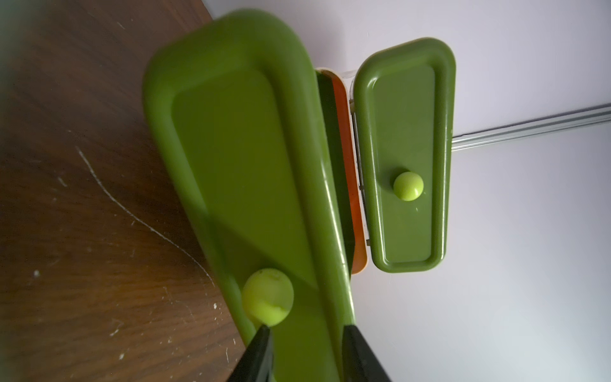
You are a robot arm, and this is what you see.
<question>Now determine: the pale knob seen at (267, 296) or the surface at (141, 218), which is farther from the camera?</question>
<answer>The surface at (141, 218).</answer>
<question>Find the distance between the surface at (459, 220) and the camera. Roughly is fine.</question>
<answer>About 24 inches.</answer>
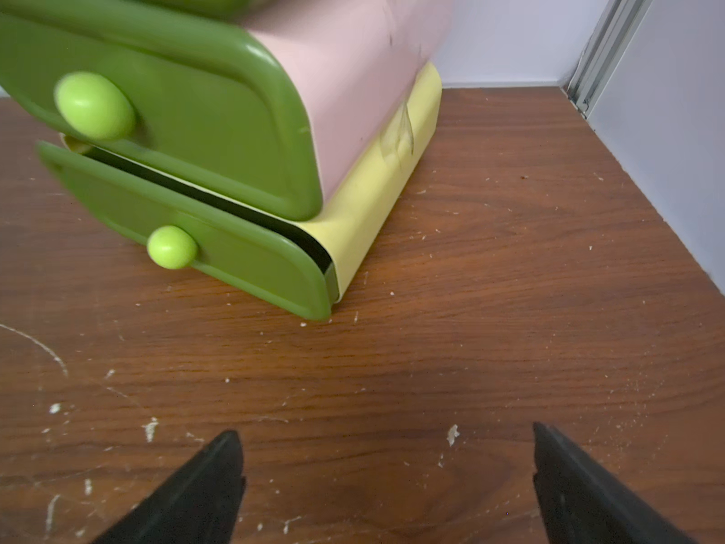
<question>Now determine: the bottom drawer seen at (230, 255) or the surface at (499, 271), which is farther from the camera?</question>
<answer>The surface at (499, 271).</answer>
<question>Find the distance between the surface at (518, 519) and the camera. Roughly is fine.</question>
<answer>About 6 inches.</answer>
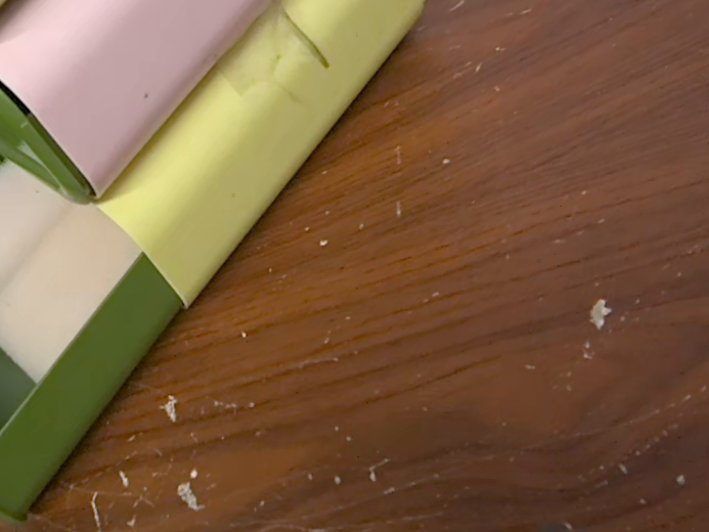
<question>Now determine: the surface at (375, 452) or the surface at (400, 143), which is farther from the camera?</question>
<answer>The surface at (400, 143).</answer>
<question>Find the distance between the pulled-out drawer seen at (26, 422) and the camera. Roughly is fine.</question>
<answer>About 10 inches.</answer>
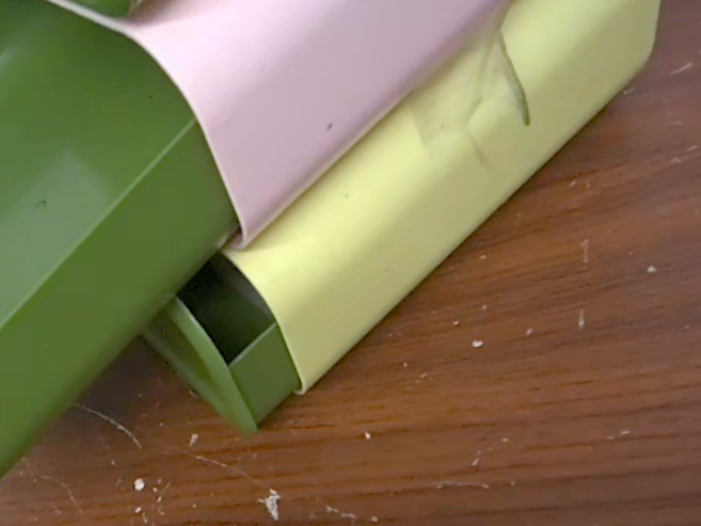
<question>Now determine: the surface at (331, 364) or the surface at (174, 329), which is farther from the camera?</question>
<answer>The surface at (331, 364).</answer>
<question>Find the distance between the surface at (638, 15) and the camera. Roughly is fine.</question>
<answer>About 13 inches.</answer>
